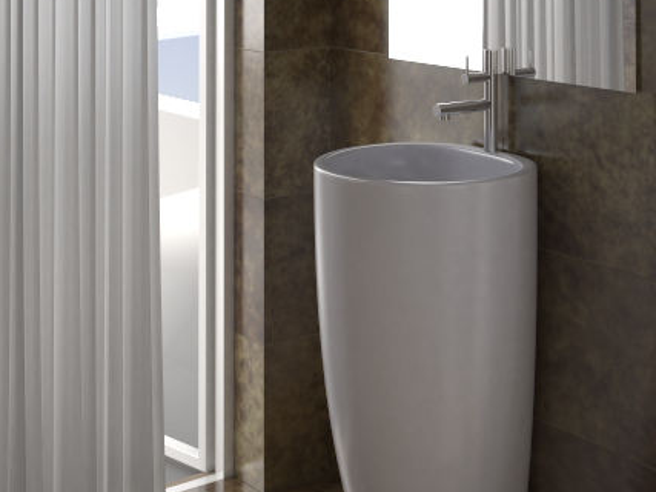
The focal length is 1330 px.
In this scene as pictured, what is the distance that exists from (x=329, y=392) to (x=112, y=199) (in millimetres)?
652

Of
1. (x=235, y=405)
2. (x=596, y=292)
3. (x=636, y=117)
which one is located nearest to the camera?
(x=636, y=117)

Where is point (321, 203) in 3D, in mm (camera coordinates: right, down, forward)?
(-12, -85, 2729)

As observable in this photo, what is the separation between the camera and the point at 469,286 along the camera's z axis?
264cm

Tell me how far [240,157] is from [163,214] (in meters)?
0.34

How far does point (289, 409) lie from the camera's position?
3.52 metres

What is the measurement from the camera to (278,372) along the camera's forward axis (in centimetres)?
348

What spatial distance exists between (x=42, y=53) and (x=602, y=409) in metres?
1.38

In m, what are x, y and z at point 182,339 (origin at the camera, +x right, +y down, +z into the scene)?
(-0.38, 0.23, 3.67)

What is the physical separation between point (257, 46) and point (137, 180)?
1.54 feet

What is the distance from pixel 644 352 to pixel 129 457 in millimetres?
1202

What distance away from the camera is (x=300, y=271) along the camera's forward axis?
11.3ft

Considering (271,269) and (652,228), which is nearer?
(652,228)

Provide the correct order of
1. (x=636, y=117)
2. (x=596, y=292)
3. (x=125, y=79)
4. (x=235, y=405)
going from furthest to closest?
(x=235, y=405), (x=125, y=79), (x=596, y=292), (x=636, y=117)

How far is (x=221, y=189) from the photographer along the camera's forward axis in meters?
3.45

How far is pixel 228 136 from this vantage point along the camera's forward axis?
134 inches

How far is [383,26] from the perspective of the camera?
3.19 m

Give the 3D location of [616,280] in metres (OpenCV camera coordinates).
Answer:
(0.57, 0.06, 2.72)

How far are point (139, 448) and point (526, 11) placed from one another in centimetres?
130

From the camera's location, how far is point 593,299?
9.11ft

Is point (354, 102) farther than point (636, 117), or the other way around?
point (354, 102)

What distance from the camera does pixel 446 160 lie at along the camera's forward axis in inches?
117
